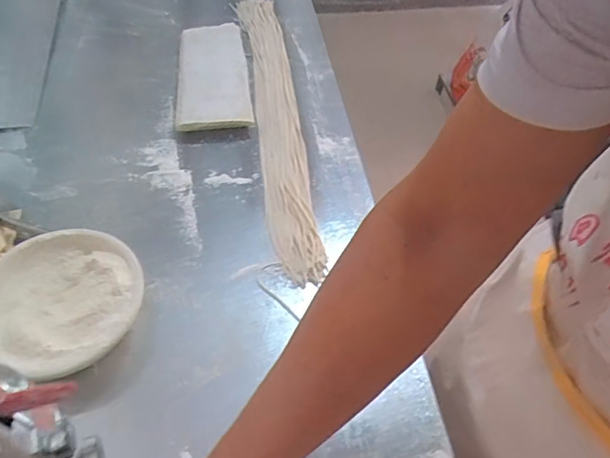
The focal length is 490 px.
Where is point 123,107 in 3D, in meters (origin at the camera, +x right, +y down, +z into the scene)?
(-0.397, -0.266, 1.063)

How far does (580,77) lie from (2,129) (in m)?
0.90

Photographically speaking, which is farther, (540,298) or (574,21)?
(540,298)

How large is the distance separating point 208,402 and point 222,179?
1.200 ft

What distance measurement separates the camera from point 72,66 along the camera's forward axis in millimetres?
1032

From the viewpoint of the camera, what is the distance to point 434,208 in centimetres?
33.0

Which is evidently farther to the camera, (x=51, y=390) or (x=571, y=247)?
(x=571, y=247)

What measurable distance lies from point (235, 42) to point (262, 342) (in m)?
0.70

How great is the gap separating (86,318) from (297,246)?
0.29 metres

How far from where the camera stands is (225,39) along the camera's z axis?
3.408ft

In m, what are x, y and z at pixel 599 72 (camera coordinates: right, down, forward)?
(0.147, -0.079, 0.246)

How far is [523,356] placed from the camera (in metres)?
0.52

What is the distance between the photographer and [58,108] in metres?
1.12

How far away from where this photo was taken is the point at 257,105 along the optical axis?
35.67 inches

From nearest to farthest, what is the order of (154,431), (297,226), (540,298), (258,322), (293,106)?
(540,298)
(154,431)
(258,322)
(297,226)
(293,106)

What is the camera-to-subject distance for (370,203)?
0.80 metres

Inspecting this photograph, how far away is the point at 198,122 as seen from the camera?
86.5 centimetres

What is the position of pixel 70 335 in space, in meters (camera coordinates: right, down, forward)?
(-0.272, 0.123, 0.574)

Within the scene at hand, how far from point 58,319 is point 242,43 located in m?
0.71

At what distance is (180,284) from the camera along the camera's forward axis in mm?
681

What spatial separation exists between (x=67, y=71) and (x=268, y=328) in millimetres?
787

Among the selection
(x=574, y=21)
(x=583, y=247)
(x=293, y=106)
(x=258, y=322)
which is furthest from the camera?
(x=293, y=106)

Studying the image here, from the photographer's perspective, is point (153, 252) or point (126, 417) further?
point (153, 252)
